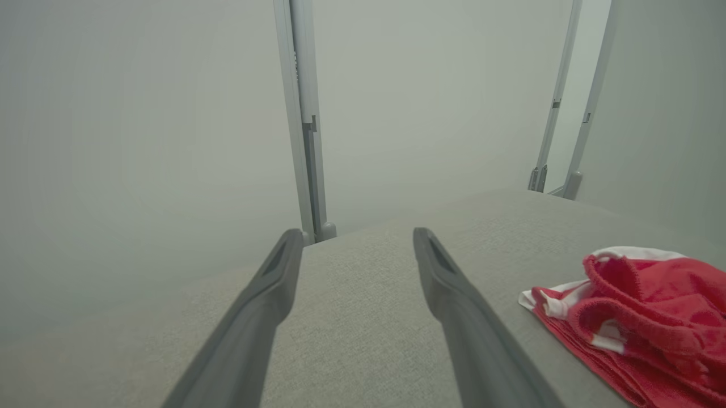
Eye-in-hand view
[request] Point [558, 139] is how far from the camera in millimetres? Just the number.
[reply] 1104
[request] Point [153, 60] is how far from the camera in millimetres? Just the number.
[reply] 423
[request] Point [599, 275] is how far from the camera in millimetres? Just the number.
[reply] 219
